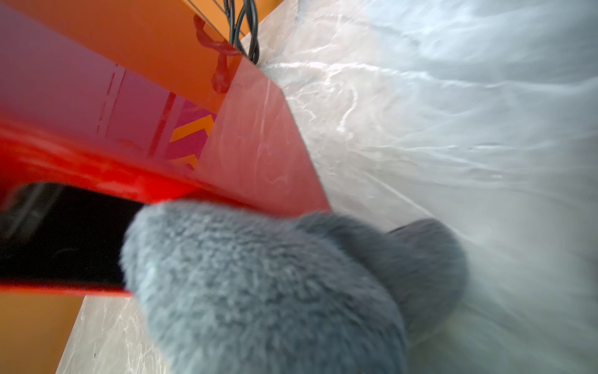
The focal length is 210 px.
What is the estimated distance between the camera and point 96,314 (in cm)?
34.9

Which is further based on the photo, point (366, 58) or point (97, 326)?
point (97, 326)

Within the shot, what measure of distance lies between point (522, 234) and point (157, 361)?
29.8cm

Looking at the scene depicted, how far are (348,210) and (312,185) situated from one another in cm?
2.9

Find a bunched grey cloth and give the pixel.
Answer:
(259, 284)

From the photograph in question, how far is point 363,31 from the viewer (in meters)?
0.20

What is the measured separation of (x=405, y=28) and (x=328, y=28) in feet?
0.31

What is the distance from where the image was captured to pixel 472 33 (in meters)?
0.13

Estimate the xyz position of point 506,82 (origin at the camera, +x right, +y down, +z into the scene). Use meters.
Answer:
(0.115, -0.050, 0.112)

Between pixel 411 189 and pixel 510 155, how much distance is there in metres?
0.04

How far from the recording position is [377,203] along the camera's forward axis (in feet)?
0.43

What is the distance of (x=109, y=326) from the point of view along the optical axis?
0.30m

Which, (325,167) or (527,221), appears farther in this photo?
(325,167)

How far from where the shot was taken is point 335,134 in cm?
17.1

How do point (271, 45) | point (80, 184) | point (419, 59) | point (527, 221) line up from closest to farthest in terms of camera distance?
point (80, 184) < point (527, 221) < point (419, 59) < point (271, 45)

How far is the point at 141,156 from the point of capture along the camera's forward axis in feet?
0.22

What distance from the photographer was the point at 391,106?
14.9cm

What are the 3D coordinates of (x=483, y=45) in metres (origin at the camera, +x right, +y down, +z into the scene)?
(0.115, -0.077, 0.126)
